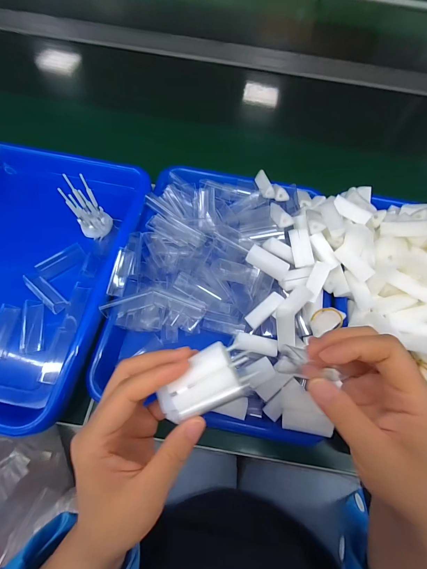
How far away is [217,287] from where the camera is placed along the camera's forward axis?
0.31 metres

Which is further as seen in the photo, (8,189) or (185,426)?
(8,189)

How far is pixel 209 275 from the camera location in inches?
12.19

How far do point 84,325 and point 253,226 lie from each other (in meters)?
0.24

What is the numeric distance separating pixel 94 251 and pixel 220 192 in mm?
188

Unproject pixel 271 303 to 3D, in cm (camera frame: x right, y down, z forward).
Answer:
(6.3, 2.0, 28.9)

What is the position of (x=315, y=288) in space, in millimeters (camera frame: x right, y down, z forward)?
(108, 4, 283)

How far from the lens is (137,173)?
364 millimetres

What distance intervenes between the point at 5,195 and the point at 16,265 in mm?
103

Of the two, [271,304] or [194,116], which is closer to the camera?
[271,304]

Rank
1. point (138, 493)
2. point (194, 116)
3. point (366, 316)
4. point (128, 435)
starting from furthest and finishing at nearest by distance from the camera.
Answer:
point (194, 116)
point (366, 316)
point (128, 435)
point (138, 493)

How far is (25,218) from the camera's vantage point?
16.49 inches

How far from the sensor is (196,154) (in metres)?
0.67

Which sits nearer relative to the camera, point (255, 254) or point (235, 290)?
point (255, 254)

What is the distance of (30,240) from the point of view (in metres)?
0.42

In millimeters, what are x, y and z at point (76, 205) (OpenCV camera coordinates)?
(-164, -94, 318)

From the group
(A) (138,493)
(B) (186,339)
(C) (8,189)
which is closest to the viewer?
(A) (138,493)

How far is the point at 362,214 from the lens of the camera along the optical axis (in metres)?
0.31

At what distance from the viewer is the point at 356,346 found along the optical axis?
170 millimetres

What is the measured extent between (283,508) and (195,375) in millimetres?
307

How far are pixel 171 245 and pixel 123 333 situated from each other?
0.12m

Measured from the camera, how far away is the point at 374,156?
0.77 m

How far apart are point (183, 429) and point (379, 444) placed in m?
0.12
